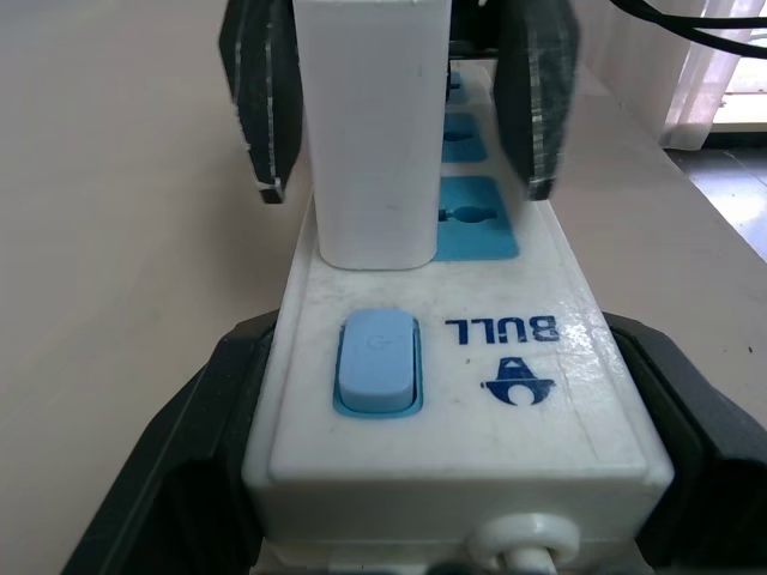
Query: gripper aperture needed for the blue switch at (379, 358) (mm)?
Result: About 11 mm.
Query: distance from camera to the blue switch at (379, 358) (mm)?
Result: Somewhere near 67 mm.
